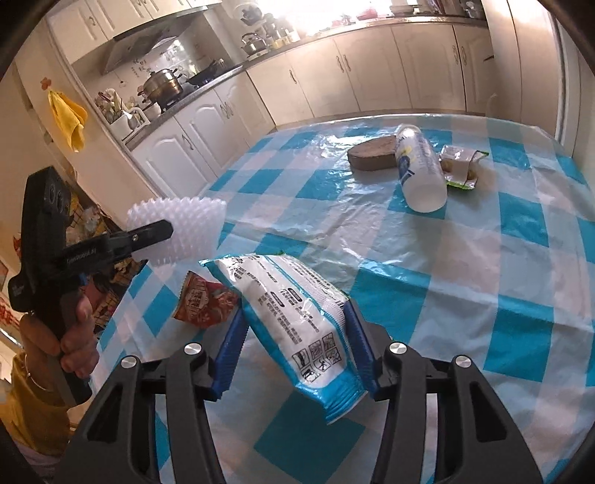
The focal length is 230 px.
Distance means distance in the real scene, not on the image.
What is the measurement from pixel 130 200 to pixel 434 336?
1.22 meters

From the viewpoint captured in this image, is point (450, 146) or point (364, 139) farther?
point (364, 139)

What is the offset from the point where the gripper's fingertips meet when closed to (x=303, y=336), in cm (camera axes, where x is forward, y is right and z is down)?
(-3.0, 0.1, 0.4)

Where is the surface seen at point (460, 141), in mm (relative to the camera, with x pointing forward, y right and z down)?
(214, 205, -134)

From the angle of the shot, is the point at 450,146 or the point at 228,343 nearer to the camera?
the point at 228,343

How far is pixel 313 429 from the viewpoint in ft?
0.37

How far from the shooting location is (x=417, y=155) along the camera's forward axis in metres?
0.17

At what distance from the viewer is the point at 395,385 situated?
6.0 centimetres

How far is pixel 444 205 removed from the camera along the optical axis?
176mm

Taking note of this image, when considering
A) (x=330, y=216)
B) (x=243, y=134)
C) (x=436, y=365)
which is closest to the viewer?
(x=436, y=365)

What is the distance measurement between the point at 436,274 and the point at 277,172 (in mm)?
260

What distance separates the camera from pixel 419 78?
3.395 ft

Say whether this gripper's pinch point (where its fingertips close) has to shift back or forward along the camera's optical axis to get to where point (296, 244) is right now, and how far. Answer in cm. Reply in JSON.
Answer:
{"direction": "forward", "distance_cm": 9.1}

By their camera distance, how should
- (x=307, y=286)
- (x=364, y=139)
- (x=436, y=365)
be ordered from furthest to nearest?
1. (x=364, y=139)
2. (x=307, y=286)
3. (x=436, y=365)

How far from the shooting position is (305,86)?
4.828ft

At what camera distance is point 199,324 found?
0.19 metres

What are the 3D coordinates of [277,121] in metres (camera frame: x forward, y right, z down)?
(1.880, -0.193, -1.160)

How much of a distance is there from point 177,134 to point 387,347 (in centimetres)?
163.1

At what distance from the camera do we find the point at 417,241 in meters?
0.17

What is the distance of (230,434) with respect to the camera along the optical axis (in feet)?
0.41

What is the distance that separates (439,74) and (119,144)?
6.084 feet

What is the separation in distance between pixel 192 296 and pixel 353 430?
18.3 centimetres

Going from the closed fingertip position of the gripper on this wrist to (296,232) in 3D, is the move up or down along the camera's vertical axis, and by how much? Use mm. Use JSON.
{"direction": "up", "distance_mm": 52}

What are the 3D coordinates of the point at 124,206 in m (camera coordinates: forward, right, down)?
(0.870, -0.856, -0.201)

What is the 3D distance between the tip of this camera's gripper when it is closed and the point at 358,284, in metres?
0.06

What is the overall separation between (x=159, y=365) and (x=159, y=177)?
5.003 feet
